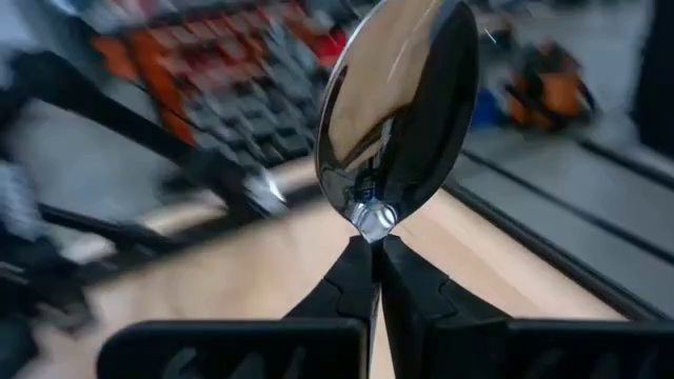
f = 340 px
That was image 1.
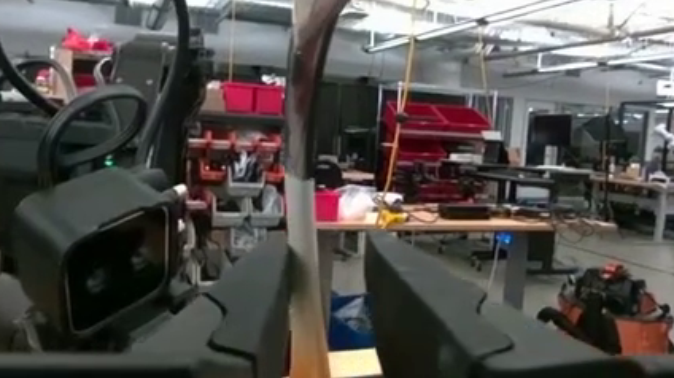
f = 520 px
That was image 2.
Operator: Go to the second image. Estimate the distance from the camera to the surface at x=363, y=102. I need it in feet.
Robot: The depth is 16.0 feet.
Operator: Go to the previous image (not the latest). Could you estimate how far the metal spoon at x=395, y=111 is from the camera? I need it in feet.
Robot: I'd say 0.3 feet.
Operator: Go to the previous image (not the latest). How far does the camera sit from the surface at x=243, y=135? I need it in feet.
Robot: 7.2 feet or so.
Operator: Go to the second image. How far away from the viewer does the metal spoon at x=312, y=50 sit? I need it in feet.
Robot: The depth is 0.3 feet.
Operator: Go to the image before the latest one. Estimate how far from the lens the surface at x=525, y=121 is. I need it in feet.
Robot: 8.0 feet.
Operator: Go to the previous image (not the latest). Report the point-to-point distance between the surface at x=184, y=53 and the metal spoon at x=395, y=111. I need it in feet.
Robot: Roughly 7.3 feet in a straight line.
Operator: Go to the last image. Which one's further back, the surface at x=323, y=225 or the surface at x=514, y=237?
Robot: The surface at x=514, y=237 lies farther out.
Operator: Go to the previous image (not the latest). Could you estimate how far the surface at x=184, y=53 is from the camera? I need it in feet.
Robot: It's roughly 6.5 feet from the lens.
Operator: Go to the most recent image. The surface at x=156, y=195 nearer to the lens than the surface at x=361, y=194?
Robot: yes
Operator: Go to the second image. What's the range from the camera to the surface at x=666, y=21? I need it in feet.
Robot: The camera is 16.7 feet from the surface at x=666, y=21.
